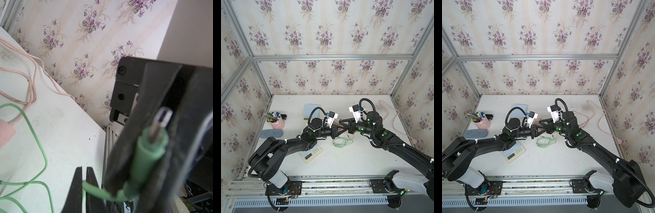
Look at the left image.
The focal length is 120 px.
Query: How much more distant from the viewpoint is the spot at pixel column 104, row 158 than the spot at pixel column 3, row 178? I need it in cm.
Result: 30.4
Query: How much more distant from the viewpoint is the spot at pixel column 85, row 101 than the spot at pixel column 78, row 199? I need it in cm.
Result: 61.8
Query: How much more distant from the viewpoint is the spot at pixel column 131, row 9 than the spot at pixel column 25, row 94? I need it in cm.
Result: 17.9
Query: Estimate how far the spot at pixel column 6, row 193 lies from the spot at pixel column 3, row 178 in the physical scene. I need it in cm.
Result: 2.3
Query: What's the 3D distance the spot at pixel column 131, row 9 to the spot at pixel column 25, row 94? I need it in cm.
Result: 53.9
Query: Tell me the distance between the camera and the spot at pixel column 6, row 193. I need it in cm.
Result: 18.5
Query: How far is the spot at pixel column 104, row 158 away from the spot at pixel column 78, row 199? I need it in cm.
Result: 46.0
